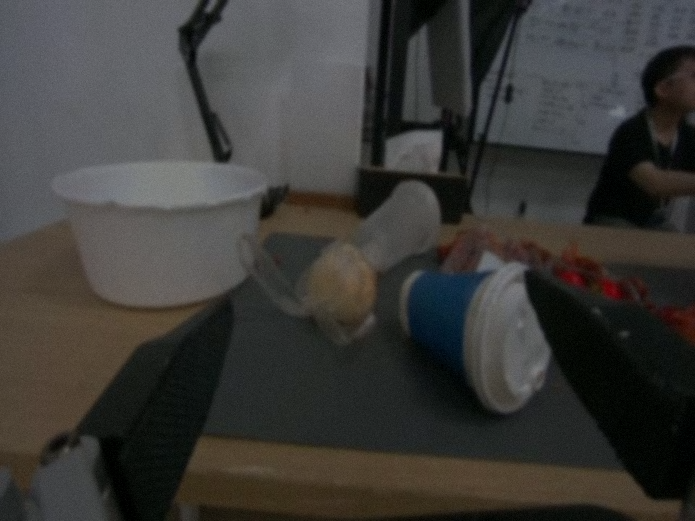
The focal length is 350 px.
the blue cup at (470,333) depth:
0.256 m
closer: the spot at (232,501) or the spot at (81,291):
the spot at (232,501)
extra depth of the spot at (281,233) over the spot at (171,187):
0.100 m
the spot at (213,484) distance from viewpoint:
0.220 m
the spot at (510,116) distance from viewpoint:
2.457 m
